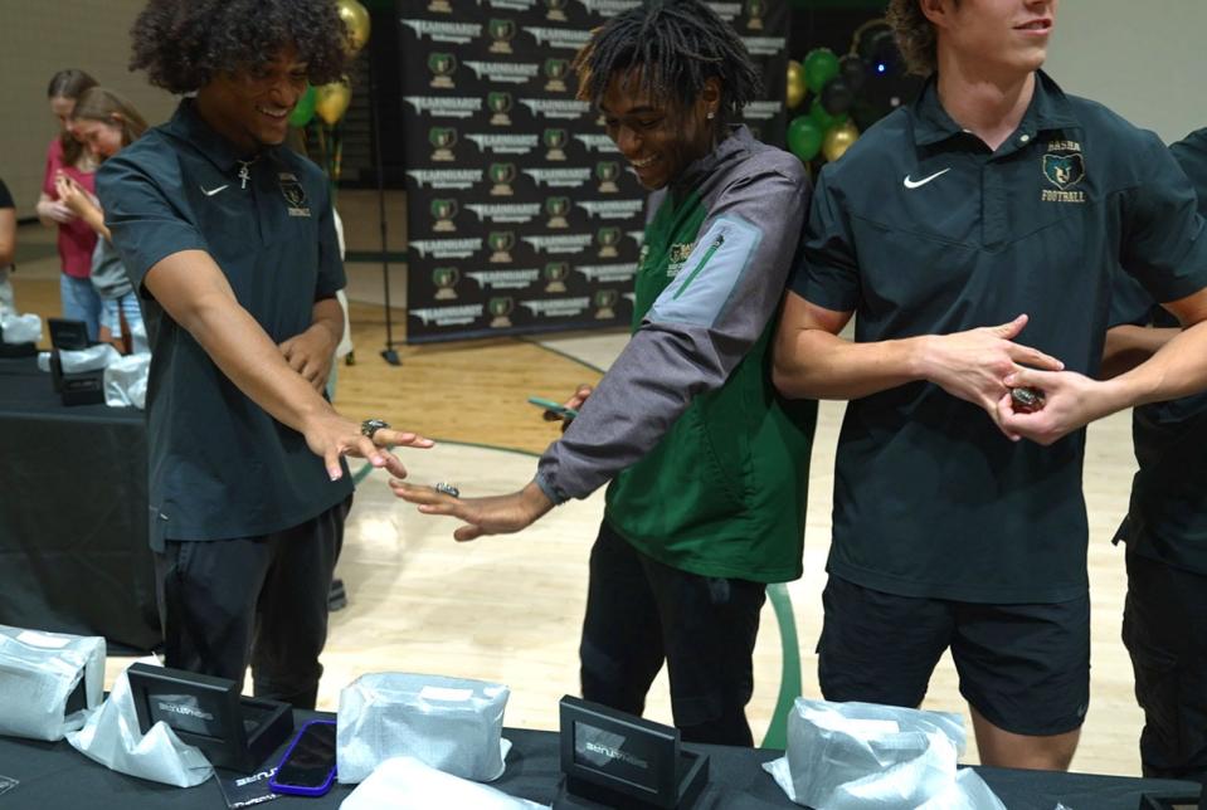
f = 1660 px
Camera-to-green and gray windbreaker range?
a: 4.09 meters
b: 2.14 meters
b

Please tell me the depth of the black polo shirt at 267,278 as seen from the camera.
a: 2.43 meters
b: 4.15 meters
a

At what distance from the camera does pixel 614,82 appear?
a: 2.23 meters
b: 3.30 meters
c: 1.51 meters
a

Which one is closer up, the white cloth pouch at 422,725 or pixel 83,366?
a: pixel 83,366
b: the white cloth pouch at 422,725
b

